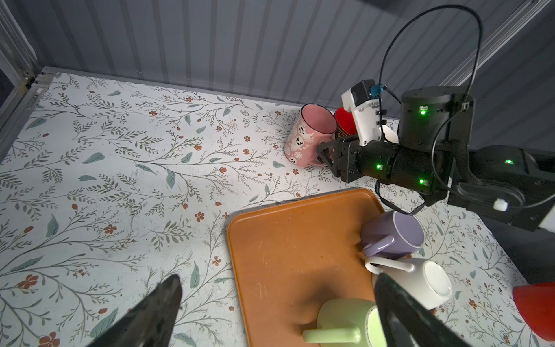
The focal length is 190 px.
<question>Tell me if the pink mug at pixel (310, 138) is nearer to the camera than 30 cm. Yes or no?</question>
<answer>No.</answer>
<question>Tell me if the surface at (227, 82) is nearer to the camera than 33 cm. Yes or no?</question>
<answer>No.</answer>
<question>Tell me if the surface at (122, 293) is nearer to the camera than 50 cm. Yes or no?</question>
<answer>Yes.</answer>
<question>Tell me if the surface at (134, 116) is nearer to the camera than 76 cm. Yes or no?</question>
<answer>Yes.</answer>
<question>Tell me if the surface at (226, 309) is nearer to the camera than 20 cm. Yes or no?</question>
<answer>No.</answer>
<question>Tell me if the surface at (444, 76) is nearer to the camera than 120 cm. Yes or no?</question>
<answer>Yes.</answer>
